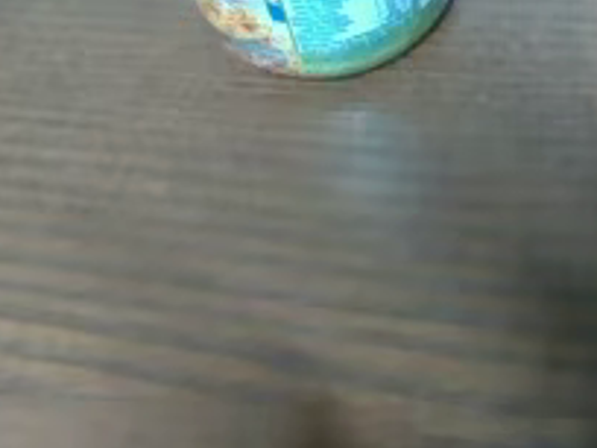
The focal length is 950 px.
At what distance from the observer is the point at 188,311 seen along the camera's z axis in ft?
0.70

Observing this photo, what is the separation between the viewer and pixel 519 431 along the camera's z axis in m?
0.18

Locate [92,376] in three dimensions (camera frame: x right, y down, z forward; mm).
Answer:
(-42, 32, 213)

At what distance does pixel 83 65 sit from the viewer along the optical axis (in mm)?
256

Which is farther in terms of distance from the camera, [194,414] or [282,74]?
[282,74]

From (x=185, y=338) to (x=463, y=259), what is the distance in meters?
0.06

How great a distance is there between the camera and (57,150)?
245mm

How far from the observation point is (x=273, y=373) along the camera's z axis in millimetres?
203

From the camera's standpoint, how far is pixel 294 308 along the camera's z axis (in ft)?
0.69

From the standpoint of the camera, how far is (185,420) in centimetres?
20.3

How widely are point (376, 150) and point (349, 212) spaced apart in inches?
0.67

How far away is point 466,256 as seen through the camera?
0.21 metres

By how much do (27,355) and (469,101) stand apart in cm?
11.4

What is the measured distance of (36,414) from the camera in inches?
8.32

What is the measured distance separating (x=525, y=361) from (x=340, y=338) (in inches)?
1.54

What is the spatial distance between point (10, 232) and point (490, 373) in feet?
0.38

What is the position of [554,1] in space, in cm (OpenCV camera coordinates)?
(6.5, -5.7, 23.4)

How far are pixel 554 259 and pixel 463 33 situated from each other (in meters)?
0.07

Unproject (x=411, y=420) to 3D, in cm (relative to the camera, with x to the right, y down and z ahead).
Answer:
(2.3, 3.9, 19.2)
